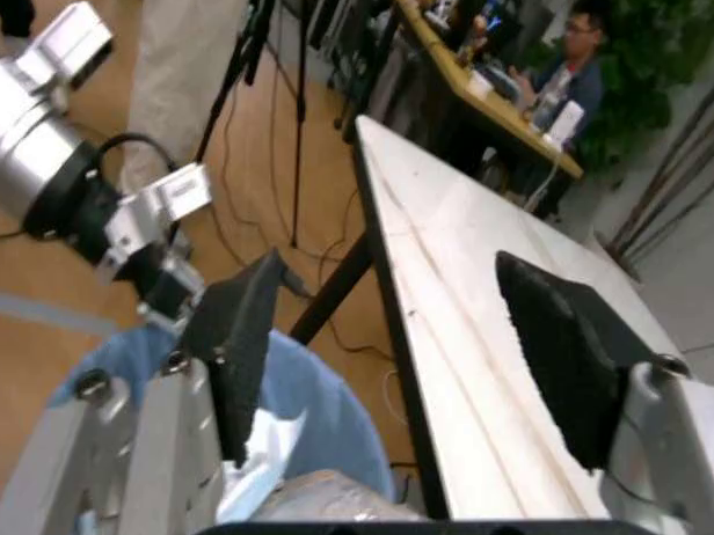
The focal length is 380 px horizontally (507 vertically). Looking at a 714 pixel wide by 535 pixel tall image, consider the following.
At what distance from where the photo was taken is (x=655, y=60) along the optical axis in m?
2.064

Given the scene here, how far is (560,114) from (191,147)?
151.7cm

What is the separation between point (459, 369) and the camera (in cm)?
39.9

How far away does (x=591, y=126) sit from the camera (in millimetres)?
2316

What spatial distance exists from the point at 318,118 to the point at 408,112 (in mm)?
601

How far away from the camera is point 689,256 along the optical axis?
217.3 cm

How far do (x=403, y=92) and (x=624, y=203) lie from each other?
1608 mm

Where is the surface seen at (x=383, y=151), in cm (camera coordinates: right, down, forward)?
(4.3, -14.4, 62.5)

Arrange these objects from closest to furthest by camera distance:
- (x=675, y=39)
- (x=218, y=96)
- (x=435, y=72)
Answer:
1. (x=218, y=96)
2. (x=435, y=72)
3. (x=675, y=39)

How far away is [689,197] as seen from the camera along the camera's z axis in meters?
2.182

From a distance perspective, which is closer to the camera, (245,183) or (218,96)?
(218,96)

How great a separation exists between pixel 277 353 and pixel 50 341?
2.822ft

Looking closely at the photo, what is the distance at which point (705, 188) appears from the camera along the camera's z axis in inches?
84.01

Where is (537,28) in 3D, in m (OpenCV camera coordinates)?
(1.340, -1.333, 2.810)

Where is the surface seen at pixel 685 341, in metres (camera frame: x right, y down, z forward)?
(1.810, 0.304, 2.089)

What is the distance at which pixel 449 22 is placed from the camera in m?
2.054

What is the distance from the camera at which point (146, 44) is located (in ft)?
3.032

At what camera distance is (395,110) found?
7.543 feet

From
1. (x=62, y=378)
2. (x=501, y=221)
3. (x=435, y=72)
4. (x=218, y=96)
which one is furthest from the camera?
(x=435, y=72)

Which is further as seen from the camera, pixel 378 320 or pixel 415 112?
pixel 415 112

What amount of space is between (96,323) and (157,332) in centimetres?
87.2

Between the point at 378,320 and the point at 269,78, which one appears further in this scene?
the point at 269,78

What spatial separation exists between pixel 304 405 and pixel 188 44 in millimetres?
802
